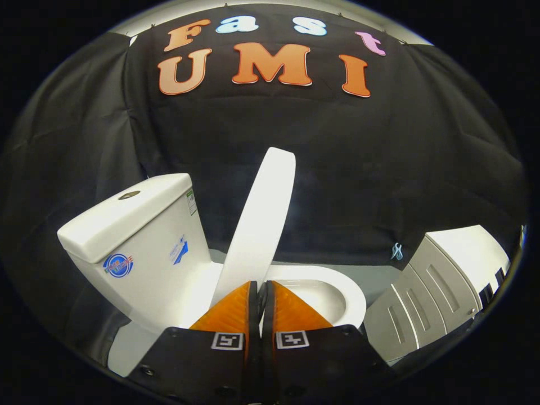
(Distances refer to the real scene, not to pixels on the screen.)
range the spot at pixel (344,197) to the spot at pixel (364,313) = 77.7 centimetres.
direct distance the flush button seen at (129,195)–the spot at pixel (184,171) = 81.8 centimetres.
sensor-to-spot at pixel (259,111) distance = 85.1 centimetres.
